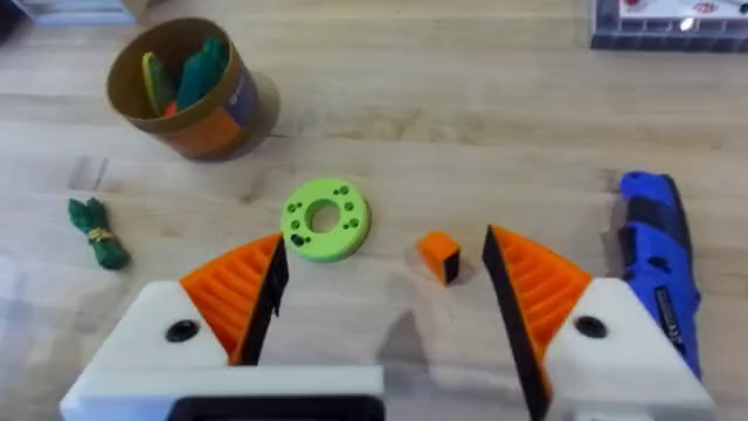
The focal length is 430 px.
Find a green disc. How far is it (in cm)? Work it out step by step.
Position in the image: (329, 246)
Endpoints: (281, 220), (369, 220)
Size in pixels = 369 − 281 = 88 px
Physical size ≈ 9.1 cm
Depth = focal length × physical size / size in pixels = 430 × 9.1 / 88 = 44.5 cm
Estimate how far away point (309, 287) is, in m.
0.422
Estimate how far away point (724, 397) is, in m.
0.333
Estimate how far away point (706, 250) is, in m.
0.375
